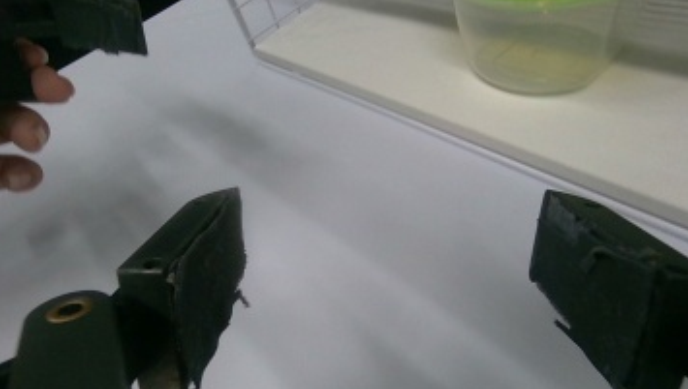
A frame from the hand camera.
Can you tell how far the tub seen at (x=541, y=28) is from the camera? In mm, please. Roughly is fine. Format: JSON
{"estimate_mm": 185}
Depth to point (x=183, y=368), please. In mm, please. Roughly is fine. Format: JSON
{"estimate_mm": 68}
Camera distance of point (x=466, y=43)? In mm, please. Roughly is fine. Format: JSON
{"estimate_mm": 226}
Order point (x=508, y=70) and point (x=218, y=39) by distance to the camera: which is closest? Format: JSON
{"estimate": "point (x=508, y=70)"}
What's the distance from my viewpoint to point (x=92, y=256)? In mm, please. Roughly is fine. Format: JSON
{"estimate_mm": 244}
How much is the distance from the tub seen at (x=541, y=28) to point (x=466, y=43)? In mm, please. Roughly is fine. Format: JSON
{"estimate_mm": 47}
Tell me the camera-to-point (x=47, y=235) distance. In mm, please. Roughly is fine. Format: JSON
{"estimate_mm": 266}
